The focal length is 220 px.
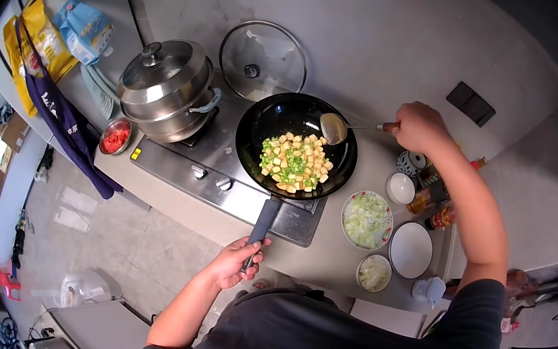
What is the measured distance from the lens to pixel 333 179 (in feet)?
1.99

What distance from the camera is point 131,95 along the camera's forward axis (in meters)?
0.46

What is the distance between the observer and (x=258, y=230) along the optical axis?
45.0cm

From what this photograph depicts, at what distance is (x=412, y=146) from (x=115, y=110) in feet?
3.46

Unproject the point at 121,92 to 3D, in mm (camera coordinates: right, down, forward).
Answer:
(-421, -223, 432)

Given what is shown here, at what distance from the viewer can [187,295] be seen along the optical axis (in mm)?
341

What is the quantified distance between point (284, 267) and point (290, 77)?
2.080 feet

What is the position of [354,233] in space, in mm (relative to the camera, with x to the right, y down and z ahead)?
(233, 181, 617)

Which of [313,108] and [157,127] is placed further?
[313,108]

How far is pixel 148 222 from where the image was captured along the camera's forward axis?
1.36 meters

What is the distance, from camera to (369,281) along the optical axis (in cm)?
52.7

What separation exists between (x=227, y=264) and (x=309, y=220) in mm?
326

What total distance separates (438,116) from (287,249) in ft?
1.76

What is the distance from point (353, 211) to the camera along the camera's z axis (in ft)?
2.15

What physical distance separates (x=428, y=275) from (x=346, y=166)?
1.766ft

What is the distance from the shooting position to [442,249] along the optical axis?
0.63 m

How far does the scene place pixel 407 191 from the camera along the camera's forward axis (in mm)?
663

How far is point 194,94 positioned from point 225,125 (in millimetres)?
341

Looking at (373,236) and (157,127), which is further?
(373,236)

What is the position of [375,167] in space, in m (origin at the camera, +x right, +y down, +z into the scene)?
(0.361, -0.030, 0.755)
